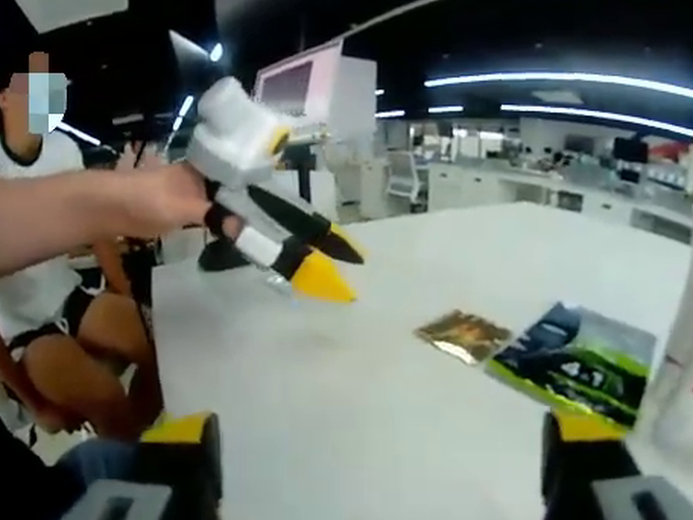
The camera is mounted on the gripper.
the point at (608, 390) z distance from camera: 150 millimetres.
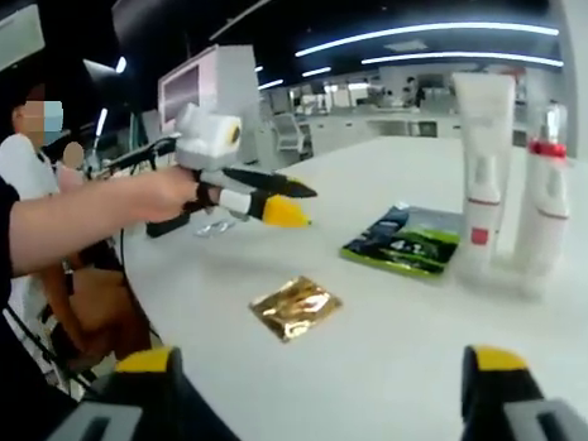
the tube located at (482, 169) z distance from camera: 159 millimetres.
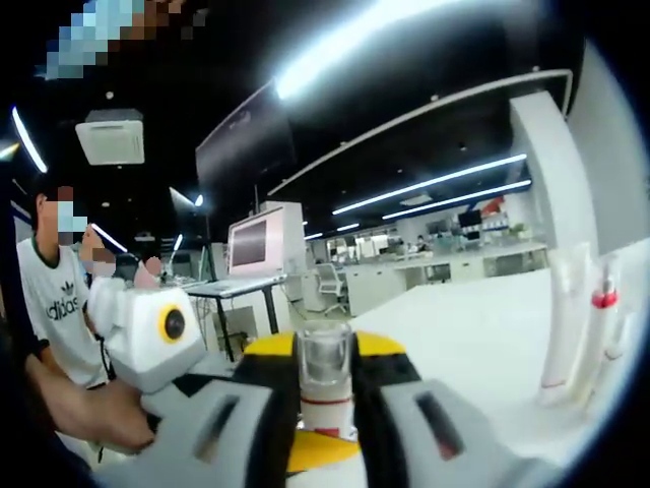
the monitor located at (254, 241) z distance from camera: 774 millimetres.
